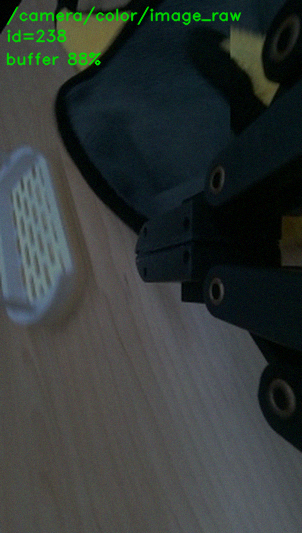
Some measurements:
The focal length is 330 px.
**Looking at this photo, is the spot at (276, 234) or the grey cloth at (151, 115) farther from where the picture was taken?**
The grey cloth at (151, 115).

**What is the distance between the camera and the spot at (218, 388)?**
Around 161 millimetres.

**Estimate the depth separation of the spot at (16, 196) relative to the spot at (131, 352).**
Around 110 millimetres.

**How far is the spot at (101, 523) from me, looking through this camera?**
Around 177 millimetres.

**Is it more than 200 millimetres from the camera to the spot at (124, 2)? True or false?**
True.

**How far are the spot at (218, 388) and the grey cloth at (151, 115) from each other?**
Around 189 millimetres.

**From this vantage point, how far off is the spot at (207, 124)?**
Around 212 millimetres.

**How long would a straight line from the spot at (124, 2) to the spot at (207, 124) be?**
Around 185 millimetres.

